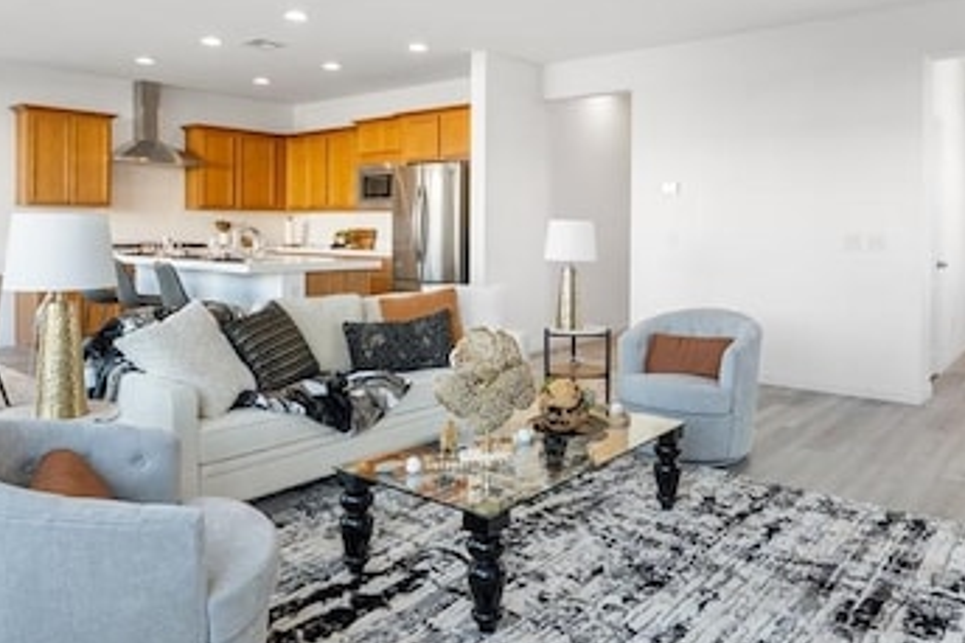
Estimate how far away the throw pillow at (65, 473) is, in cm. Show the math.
Endpoints: (29, 478), (113, 493)
Real span ≈ 21.3 cm
Span in the image = √((113 − 29)² + (493 − 478)²) = 85 px
Focal length ≈ 750 px
Depth = focal length × real span ÷ span in the image = 750 × 21.3 ÷ 85 = 187.9 cm
